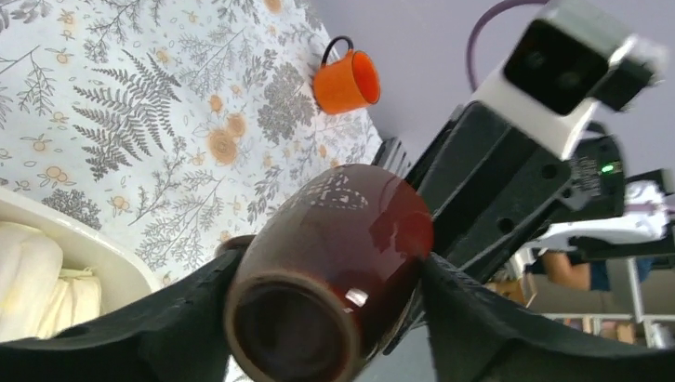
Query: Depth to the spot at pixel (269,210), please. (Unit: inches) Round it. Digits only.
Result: 22
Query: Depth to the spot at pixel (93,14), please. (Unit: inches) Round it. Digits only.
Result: 16
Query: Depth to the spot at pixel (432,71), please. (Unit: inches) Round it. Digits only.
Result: 32
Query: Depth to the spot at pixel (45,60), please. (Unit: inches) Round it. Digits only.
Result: 14
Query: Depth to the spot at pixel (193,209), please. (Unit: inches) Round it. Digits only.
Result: 18
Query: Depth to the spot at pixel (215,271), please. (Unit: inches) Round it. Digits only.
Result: 5
